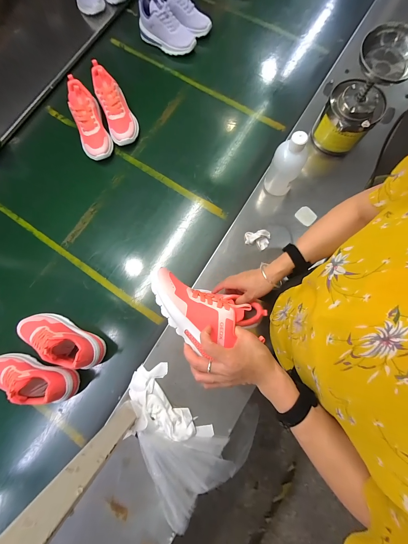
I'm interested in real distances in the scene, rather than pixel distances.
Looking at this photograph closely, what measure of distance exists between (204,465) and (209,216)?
629 mm

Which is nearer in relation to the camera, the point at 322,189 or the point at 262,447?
the point at 322,189

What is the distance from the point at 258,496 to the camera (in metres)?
1.08

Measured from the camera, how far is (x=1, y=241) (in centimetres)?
111.1

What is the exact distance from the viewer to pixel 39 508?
0.812 ft

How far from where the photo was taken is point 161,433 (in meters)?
0.52

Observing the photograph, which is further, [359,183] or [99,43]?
[99,43]

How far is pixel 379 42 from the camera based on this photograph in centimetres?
48.6

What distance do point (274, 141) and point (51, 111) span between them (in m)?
0.77

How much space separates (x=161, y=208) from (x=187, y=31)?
0.67 m

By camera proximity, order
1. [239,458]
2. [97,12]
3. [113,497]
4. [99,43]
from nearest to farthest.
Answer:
[113,497] → [239,458] → [97,12] → [99,43]

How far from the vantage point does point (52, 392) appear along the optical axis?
50.8 cm

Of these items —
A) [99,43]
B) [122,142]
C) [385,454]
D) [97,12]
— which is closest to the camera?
[385,454]

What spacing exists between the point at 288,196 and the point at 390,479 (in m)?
0.61

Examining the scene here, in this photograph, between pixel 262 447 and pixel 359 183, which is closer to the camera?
pixel 359 183

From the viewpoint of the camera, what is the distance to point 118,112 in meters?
0.68

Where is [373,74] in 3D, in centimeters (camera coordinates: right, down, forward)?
(36.6, -42.6, 48.2)

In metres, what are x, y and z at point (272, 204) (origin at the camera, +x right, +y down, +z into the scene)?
(0.201, -0.198, 0.653)

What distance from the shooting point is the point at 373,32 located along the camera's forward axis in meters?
0.47

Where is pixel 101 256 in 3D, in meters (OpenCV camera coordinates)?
(-0.301, -0.045, 0.654)

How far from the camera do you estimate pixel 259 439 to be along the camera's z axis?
116.6cm

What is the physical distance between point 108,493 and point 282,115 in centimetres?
119.9

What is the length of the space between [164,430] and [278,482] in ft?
3.31
